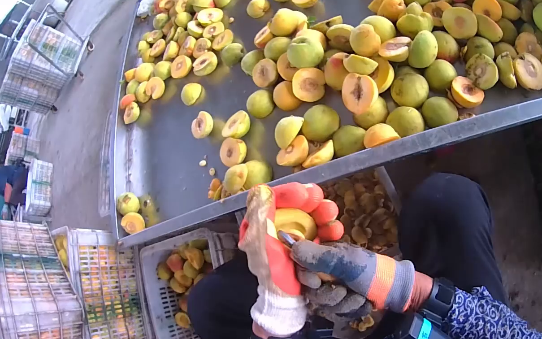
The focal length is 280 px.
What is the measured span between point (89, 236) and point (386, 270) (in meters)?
0.844

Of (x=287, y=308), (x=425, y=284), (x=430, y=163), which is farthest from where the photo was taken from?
(x=430, y=163)

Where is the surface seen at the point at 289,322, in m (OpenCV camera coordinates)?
(0.018, 0.183, 0.294)

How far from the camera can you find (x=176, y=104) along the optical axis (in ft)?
2.296

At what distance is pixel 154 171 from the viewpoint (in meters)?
0.669

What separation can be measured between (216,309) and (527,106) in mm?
616

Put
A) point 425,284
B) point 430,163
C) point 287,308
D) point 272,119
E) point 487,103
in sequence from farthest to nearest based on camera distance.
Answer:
point 430,163, point 272,119, point 487,103, point 287,308, point 425,284

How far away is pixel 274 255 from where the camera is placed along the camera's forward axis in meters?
0.284

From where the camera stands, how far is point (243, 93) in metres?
0.577

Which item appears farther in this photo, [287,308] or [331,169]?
[331,169]

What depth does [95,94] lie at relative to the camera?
5.850 ft

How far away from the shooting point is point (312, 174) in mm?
405

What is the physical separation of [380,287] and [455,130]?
239 millimetres

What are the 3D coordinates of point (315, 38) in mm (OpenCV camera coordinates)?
(72, -233, 445)

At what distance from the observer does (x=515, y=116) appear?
0.277 m

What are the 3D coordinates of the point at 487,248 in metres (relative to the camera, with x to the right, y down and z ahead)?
(0.255, 0.088, 0.243)

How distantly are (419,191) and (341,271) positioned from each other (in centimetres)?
13.7

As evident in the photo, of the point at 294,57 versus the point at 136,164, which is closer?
the point at 294,57

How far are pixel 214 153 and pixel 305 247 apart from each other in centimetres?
36.7

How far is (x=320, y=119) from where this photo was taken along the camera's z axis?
440 mm

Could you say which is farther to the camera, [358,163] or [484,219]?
[358,163]

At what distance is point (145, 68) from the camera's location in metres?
0.727

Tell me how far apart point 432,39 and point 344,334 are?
803mm
